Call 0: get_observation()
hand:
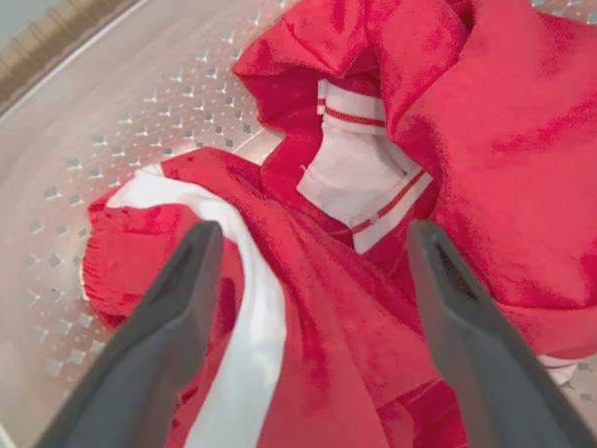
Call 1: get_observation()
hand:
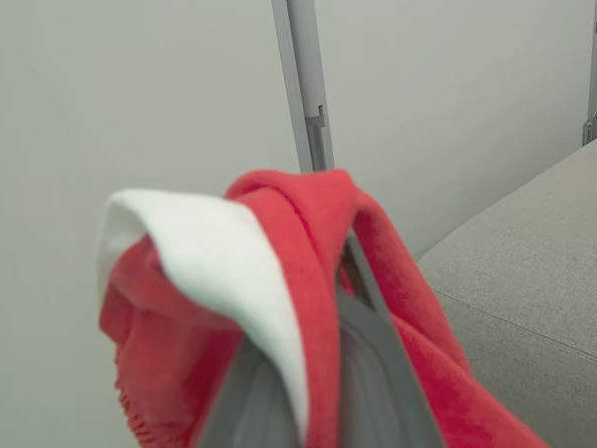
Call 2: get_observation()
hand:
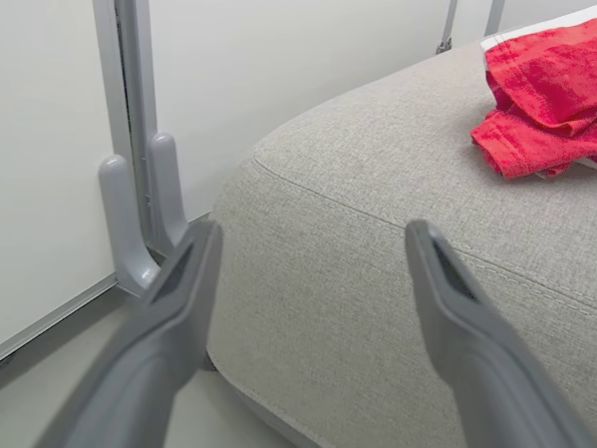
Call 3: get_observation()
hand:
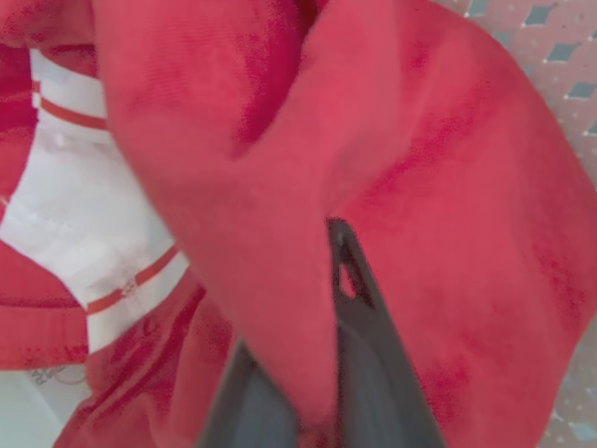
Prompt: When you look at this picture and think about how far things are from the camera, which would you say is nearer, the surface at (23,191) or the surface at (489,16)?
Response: The surface at (489,16)

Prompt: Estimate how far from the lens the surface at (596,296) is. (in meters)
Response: 0.126 m

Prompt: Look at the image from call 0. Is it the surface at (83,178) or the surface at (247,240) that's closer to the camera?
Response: The surface at (247,240)

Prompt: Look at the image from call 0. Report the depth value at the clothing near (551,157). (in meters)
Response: 0.158 m

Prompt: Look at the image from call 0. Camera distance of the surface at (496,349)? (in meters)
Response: 0.071 m

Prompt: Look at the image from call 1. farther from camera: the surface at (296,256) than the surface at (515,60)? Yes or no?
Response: No

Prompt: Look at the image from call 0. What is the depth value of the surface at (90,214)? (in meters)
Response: 0.202 m

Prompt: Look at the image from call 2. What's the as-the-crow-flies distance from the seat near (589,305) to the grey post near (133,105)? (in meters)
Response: 0.537 m

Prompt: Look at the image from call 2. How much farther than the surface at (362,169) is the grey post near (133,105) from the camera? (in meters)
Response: 0.246 m

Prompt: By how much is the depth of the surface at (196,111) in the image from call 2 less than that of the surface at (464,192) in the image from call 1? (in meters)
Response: 0.387 m

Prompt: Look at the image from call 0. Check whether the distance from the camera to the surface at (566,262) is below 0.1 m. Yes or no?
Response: No

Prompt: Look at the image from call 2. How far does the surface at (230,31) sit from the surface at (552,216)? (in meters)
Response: 0.528 m

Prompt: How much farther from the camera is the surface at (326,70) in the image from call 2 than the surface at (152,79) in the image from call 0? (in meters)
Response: 0.750 m

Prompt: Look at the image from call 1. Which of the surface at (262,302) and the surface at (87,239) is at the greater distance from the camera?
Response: The surface at (87,239)

